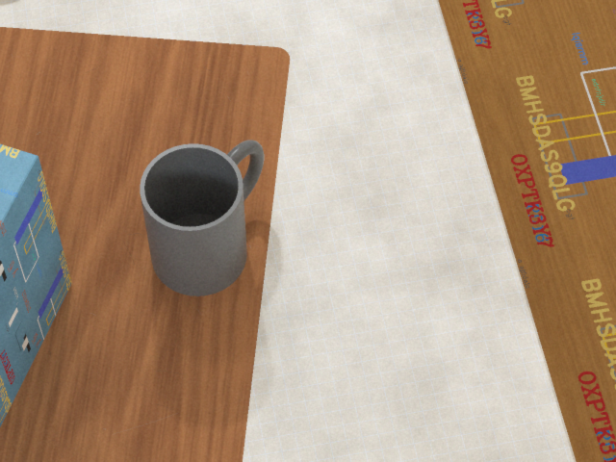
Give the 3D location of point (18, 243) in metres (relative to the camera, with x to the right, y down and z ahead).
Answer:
(-0.179, 0.008, 0.957)

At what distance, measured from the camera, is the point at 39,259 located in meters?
1.003

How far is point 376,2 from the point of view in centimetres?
121.3

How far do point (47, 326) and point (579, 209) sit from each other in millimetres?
1243

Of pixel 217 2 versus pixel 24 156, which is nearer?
pixel 24 156

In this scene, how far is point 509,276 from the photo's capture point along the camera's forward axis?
1088 mm

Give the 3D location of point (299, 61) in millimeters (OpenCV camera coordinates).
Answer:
(-6, -130, 1184)

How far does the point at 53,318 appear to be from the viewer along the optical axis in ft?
3.496

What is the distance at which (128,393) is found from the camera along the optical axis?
104.1cm

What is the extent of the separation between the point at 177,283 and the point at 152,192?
0.068 m

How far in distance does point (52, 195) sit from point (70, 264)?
60mm

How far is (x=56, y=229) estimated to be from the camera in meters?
1.016

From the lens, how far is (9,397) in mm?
1026

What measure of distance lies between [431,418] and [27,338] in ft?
0.901

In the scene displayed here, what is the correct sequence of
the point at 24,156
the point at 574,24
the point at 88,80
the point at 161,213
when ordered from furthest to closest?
the point at 574,24
the point at 88,80
the point at 161,213
the point at 24,156

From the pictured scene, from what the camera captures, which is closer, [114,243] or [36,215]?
[36,215]

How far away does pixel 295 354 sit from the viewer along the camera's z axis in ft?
3.465
